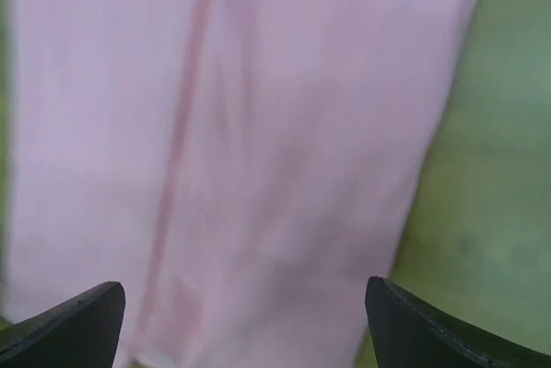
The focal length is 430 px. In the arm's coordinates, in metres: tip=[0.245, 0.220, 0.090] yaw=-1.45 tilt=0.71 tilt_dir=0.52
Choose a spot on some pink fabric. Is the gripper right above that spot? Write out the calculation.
Pink fabric: pixel (221, 130)
Where the gripper would land: (291, 245)
Error right in the picture: about -0.035 m
Error up in the picture: about 0.056 m
Picture right, in the arm's axes = (cos(yaw), sin(yaw)) = (cos(-1.45), sin(-1.45)) = (0.121, -0.993)
Picture up, in the arm's axes = (-sin(yaw), cos(yaw)) = (0.993, 0.121)
Move = error right * picture right + error up * picture up = -0.035 * (0.121, -0.993) + 0.056 * (0.993, 0.121) = (0.051, 0.042) m
New position = tip + move = (0.245, 0.220) + (0.051, 0.042) = (0.296, 0.262) m
Length of the move = sqrt(0.051^2 + 0.042^2) = 0.066 m
Lined up (within 0.02 m)? 0.066 >= 0.02, so no
